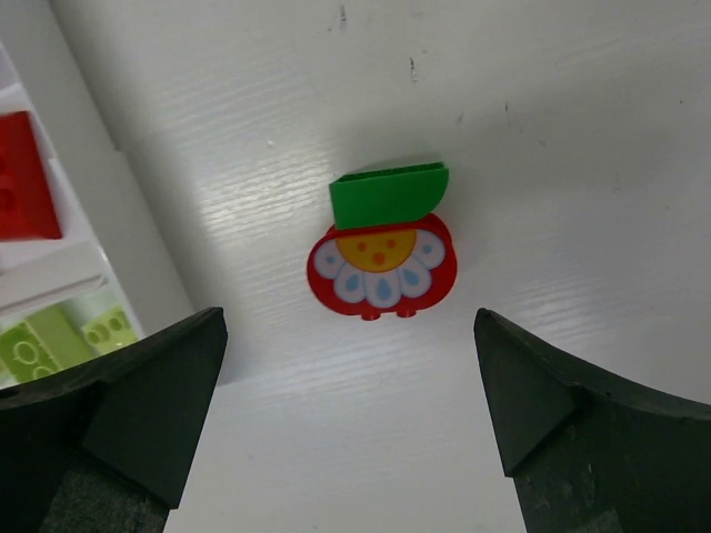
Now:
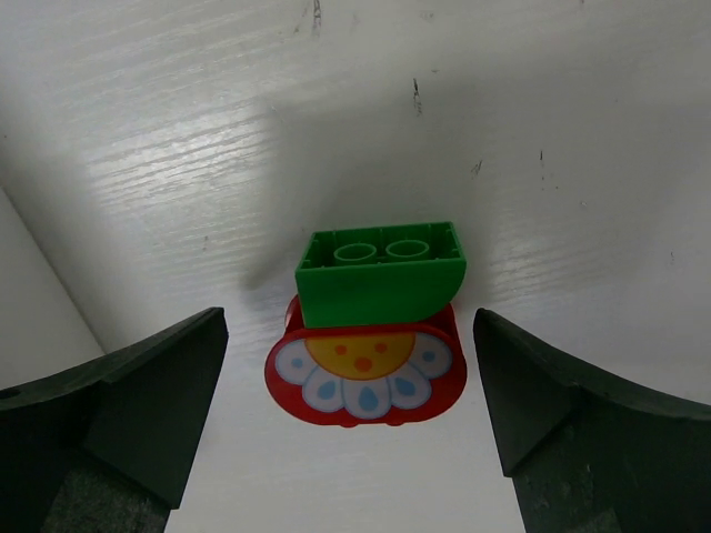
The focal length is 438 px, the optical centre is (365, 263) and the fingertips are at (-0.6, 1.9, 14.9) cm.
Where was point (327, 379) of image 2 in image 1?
[352, 273]
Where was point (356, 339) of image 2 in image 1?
[373, 237]
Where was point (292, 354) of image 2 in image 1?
[327, 252]
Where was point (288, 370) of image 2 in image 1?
[323, 266]
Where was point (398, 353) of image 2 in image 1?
[404, 248]
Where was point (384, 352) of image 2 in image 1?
[394, 247]
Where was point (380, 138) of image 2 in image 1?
[388, 100]
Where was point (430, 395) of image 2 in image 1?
[430, 284]
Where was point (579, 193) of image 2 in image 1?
[538, 134]
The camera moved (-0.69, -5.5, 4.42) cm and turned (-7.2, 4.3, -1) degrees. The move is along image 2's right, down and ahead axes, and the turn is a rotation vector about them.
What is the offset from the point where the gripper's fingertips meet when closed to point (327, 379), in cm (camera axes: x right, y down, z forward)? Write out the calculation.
Match in image 1: (352, 273)
Lens distortion: small
With the camera's turn undone = (352, 273) rotated by (7.2, -4.3, 1) degrees = (319, 217)
Parallax in y = 217 - 379 = -162 px
Pixels from centre = 217 - 263 = -46 px
Depth = (focal length * move down - pixels from centre * move ahead) / parallax = (438 * (-5.5) - (-46) * 4.42) / (-162) = (-2409 - (-203.32)) / (-162) = -2205.68 / (-162) = 13.6 cm
Right of the camera = (x - centre x) * depth / focal length = (327 - 365) * 13.6 / 438 = -1.2 cm
Down from the camera = (y - centre y) * depth / focal length = (379 - 263) * 13.6 / 438 = 3.6 cm
From the fingertips = (right, down, depth) - fingertips = (-1.2, 3.6, 13.6) - (-0.6, 1.9, 14.9) = (-0.6, 1.7, -1.3) cm
Between the fingers? yes
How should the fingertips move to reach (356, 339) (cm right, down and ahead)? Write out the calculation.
Match in image 1: (373, 237)
Lens distortion: small
With the camera's turn undone = (373, 237) rotated by (7.2, -4.3, 1) degrees = (341, 181)
Parallax in y = 181 - 339 = -158 px
Pixels from centre = 181 - 263 = -82 px
Depth = (focal length * move down - pixels from centre * move ahead) / parallax = (438 * (-5.5) - (-82) * 4.42) / (-158) = (-2409 - (-362.44)) / (-158) = -2046.56 / (-158) = 13.0 cm
Right of the camera = (x - centre x) * depth / focal length = (356 - 365) * 13.0 / 438 = -0.3 cm
Down from the camera = (y - centre y) * depth / focal length = (339 - 263) * 13.0 / 438 = 2.3 cm
From the fingertips = (right, down, depth) - fingertips = (-0.3, 2.3, 13.0) - (-0.6, 1.9, 14.9) = (0.3, 0.4, -1.9) cm
Between the fingers? maybe
